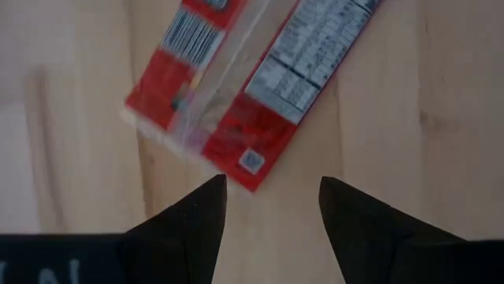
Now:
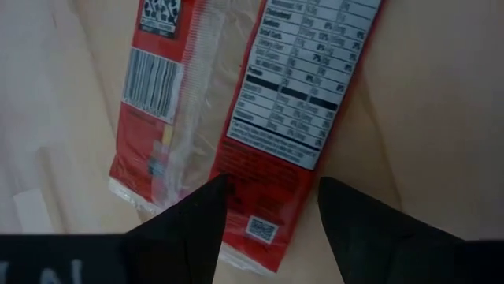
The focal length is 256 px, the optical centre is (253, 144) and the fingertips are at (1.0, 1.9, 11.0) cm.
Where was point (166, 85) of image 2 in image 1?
[207, 42]
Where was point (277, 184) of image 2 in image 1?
[271, 130]
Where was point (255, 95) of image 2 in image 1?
[271, 68]
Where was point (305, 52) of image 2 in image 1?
[310, 49]
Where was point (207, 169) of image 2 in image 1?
[223, 110]
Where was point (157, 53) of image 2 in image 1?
[205, 18]
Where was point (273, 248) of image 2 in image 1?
[256, 175]
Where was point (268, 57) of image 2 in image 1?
[286, 46]
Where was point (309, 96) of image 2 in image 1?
[306, 77]
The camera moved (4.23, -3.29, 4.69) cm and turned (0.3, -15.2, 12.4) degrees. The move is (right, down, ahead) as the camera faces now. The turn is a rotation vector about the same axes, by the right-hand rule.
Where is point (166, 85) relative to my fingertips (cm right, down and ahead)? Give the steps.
In image 1: (207, 42)
Lens distortion: small
Without the rotation = (207, 42) rotated by (-0.3, 15.2, -12.4) degrees = (255, 51)
Shift in x = 255 - 166 = 89 px
Pixels from centre = 255 - 253 = 2 px
Depth = (focal length × move right - pixels from centre × move ahead) / shift = (256 × 4.23 - 2 × 4.69) / 89 = (1082.88 - 9.38) / 89 = 1073.5 / 89 = 12.1 cm
Right of the camera = (x - centre x) × depth / focal length = (166 - 253) × 12.1 / 256 = -4.1 cm
Down from the camera = (y - centre y) × depth / focal length = (85 - 144) × 12.1 / 256 = -2.8 cm
From the fingertips = (right, down, depth) - fingertips = (-4.1, -2.8, 12.1) - (1.0, 1.9, 11.0) = (-5.1, -4.7, 1.1) cm
Between the fingers? no
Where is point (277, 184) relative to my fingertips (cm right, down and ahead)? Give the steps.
In image 1: (271, 130)
Lens distortion: small
Without the rotation = (271, 130) rotated by (-0.3, 15.2, -12.4) degrees = (338, 119)
Shift in y = 119 - 184 = -65 px
Pixels from centre = 119 - 144 = -25 px
Depth = (focal length × move down - pixels from centre × move ahead) / shift = (256 × (-3.29) - (-25) × 4.69) / (-65) = (-842.24 - (-117.25)) / (-65) = -724.99 / (-65) = 11.2 cm
Right of the camera = (x - centre x) × depth / focal length = (277 - 253) × 11.2 / 256 = 1.0 cm
Down from the camera = (y - centre y) × depth / focal length = (184 - 144) × 11.2 / 256 = 1.8 cm
From the fingertips = (right, down, depth) - fingertips = (1.0, 1.8, 11.2) - (1.0, 1.9, 11.0) = (0.0, -0.1, 0.2) cm
Between the fingers? yes
